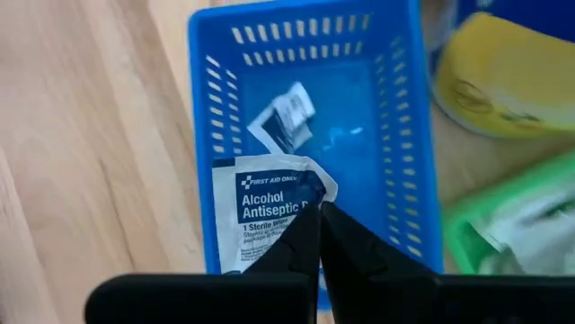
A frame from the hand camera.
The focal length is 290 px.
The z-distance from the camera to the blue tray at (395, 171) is 16.5 centimeters.
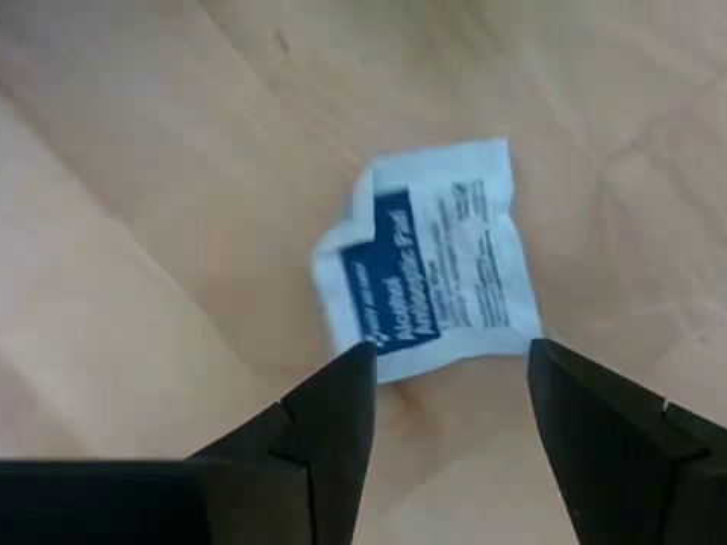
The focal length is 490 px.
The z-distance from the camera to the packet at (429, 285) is 11.5 centimeters.
